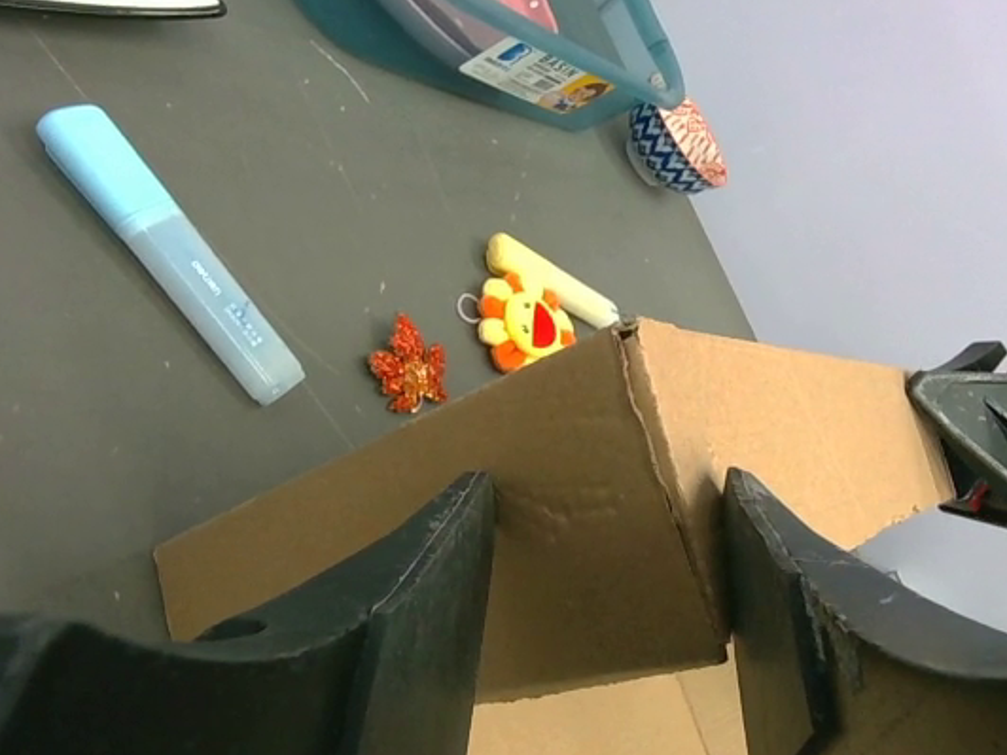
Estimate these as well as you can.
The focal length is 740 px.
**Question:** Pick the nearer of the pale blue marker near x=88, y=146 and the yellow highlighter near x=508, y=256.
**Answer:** the pale blue marker

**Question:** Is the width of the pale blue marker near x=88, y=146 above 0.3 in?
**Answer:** yes

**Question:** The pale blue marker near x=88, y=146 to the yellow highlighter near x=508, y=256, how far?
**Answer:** ~8.4 in

